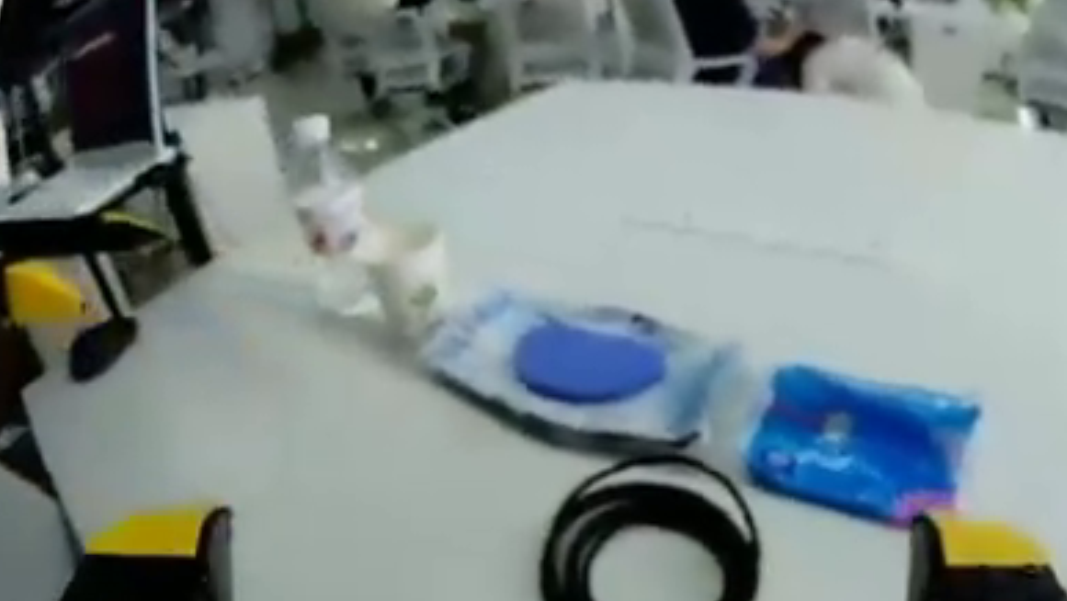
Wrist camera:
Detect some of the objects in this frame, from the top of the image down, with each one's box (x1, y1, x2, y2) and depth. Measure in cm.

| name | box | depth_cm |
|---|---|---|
| plastic water bottle | [287, 113, 367, 314] | 45.2 |
| paper cup | [356, 223, 449, 342] | 41.5 |
| blue wipes package | [422, 289, 733, 455] | 36.7 |
| black computer mouse | [69, 317, 138, 383] | 46.8 |
| blue wipes package | [744, 367, 982, 524] | 30.3 |

